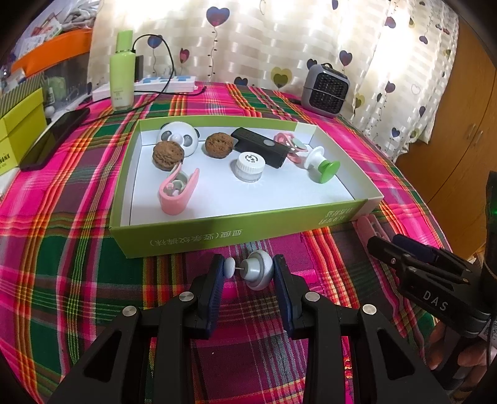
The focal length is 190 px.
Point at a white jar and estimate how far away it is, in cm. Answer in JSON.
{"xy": [248, 166], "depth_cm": 17.2}
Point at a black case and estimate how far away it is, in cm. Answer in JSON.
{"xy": [261, 148], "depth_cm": 19.8}
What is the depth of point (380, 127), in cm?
71.7
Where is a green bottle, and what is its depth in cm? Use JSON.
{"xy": [123, 71], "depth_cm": 20.3}
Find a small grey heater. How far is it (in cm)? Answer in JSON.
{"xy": [326, 90], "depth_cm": 37.2}
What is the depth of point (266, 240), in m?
0.148
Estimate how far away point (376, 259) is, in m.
0.159
